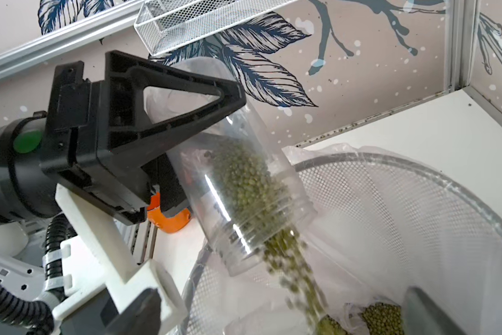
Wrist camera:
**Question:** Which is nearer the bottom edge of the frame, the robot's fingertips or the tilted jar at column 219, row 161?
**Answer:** The robot's fingertips are nearer the bottom of the frame than the tilted jar at column 219, row 161.

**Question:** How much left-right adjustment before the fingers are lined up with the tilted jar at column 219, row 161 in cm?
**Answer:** About 3.6 centimeters to the left.

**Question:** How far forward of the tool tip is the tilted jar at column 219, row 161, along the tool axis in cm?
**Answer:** Still 8.7 centimeters.

